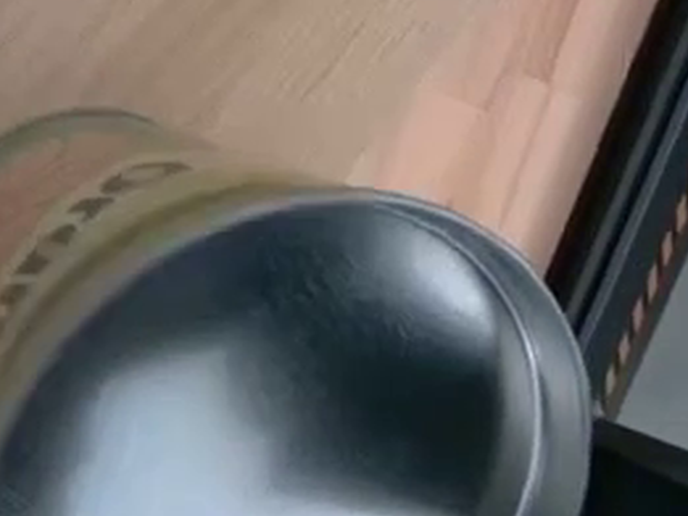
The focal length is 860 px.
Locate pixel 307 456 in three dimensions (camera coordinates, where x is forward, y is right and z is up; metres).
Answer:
(0.097, -0.004, -0.022)

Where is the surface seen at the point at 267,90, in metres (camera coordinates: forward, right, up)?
(0.187, -0.017, 0.036)

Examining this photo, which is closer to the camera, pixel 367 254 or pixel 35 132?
pixel 367 254

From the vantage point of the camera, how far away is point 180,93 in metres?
0.176

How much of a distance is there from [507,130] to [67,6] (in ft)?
0.867

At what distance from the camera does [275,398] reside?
0.308ft

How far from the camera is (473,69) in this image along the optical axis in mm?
379

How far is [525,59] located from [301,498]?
32.3 cm

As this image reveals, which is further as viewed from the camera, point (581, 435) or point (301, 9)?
point (301, 9)

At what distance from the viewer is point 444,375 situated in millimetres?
102

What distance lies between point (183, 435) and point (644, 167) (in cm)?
36.3

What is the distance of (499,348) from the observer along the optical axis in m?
0.104

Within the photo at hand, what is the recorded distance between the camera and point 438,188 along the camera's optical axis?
383 millimetres

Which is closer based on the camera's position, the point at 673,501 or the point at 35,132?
the point at 673,501

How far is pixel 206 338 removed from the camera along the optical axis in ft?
0.292

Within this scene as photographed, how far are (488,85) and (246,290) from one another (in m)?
0.312

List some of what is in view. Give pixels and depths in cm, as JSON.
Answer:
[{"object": "silver-topped can", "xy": [270, 472], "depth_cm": 9.5}]

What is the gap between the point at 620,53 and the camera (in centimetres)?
41.4
